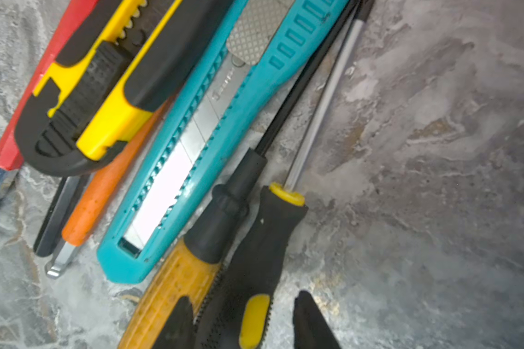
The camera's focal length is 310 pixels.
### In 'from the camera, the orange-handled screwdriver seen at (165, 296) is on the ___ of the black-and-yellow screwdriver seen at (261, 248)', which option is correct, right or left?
left

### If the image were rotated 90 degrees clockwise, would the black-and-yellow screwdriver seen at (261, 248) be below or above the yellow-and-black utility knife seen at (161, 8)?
below

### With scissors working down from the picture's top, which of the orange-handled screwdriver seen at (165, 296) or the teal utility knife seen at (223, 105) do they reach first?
the teal utility knife

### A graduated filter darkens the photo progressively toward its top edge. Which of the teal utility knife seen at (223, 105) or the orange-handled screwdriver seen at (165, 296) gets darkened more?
the teal utility knife

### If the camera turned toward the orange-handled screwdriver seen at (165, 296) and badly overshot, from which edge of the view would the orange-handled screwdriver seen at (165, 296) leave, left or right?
right

